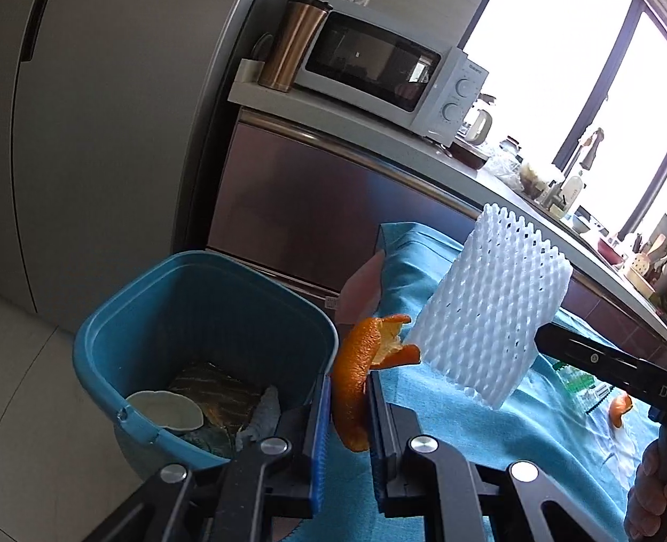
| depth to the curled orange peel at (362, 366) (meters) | 0.125 |
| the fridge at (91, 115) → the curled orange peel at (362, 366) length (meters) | 0.653 |
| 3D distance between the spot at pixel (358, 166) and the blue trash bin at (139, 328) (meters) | 0.471 |
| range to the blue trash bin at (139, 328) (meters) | 0.277 |
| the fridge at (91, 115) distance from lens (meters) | 0.438 |
